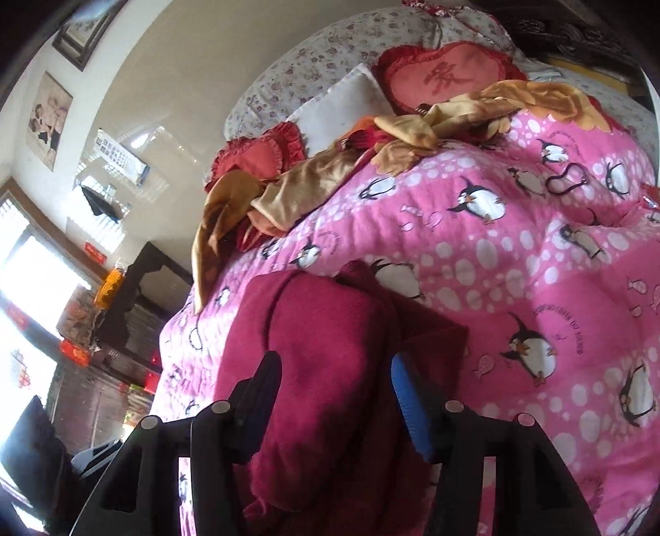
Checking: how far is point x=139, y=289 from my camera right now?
1932mm
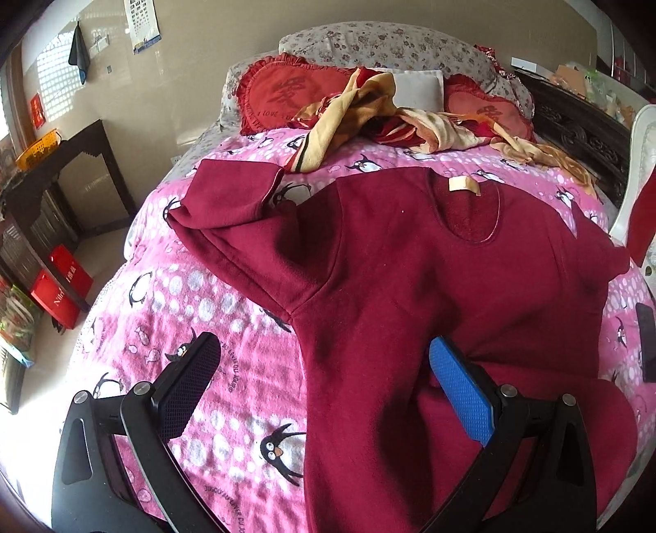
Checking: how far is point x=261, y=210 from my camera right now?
239mm
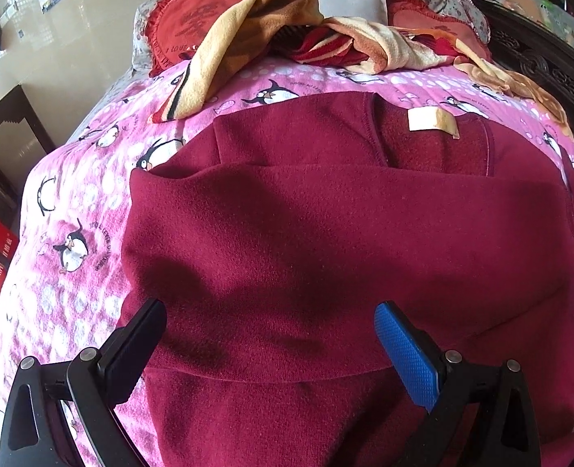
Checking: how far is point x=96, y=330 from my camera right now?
132mm
